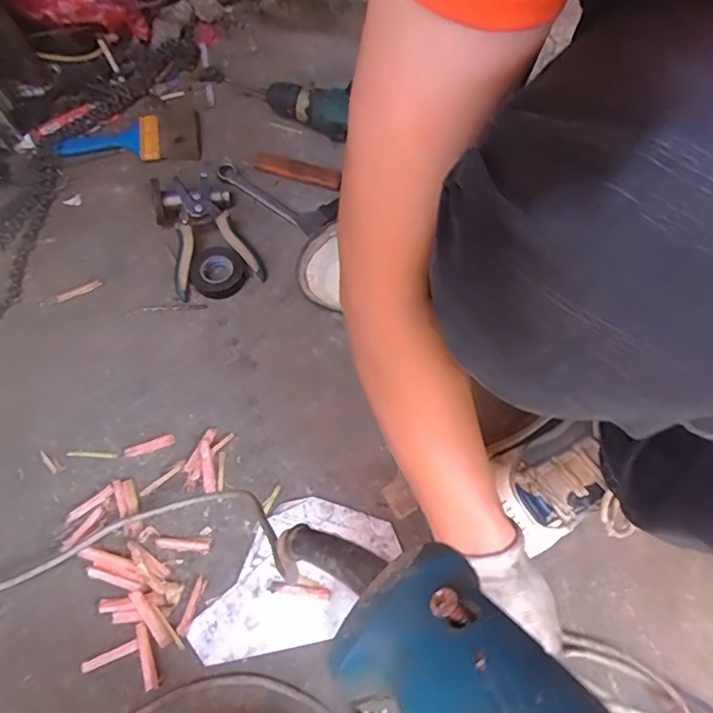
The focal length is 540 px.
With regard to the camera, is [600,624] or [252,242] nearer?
[600,624]

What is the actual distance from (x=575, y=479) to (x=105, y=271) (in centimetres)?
56.4

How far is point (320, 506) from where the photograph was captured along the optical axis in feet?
1.801

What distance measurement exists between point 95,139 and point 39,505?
19.78 inches

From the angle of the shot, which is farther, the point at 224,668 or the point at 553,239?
the point at 224,668

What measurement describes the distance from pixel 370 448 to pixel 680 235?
0.457 meters

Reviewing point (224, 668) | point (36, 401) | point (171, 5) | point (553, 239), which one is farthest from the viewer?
point (171, 5)

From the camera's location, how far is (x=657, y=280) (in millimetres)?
145

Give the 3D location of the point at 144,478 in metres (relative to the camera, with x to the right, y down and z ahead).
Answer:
(-0.219, 0.126, 0.564)

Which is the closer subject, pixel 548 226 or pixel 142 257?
pixel 548 226

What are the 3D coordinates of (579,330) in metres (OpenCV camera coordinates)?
(0.064, -0.007, 0.158)

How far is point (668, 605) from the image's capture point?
20.41 inches

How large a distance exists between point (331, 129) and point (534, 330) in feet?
2.080

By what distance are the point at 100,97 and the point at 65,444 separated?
528 mm

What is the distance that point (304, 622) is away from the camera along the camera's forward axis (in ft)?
1.654

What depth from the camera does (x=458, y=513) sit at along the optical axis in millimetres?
391

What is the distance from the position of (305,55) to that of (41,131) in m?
0.385

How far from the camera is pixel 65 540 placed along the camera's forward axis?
0.529 metres

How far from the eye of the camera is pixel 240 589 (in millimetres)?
514

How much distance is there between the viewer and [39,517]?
0.543 meters

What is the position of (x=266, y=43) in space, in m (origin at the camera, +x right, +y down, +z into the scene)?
(-0.131, -0.456, 0.794)

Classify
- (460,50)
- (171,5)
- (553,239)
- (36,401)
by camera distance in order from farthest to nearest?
(171,5)
(36,401)
(460,50)
(553,239)

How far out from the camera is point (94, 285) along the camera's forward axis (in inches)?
25.70
